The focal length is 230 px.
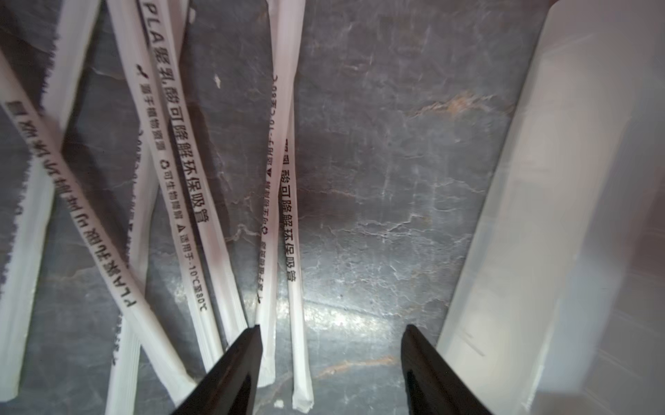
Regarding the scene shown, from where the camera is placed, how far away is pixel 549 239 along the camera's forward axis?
0.122m

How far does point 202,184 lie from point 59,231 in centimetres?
6.9

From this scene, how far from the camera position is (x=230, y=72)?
119mm

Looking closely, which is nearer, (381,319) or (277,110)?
(277,110)

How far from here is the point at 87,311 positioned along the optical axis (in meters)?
0.118

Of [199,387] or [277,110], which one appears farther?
[277,110]

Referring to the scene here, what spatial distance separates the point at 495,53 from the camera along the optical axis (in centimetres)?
15.1

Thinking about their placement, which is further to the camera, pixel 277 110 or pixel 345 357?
pixel 345 357

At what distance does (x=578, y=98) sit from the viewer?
12.6 centimetres

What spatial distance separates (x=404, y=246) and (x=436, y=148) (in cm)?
6.3

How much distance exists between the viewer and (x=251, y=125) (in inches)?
4.89

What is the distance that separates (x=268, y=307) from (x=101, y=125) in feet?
0.385

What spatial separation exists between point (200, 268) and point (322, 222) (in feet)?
0.229

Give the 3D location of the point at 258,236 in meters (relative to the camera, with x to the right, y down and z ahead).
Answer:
(-0.041, 0.017, 0.133)

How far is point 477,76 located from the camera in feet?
0.492

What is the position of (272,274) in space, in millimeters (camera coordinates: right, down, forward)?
(-32, 36, 129)

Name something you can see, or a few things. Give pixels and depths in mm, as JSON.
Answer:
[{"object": "box wall", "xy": [539, 215], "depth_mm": 130}]

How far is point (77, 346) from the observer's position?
119mm
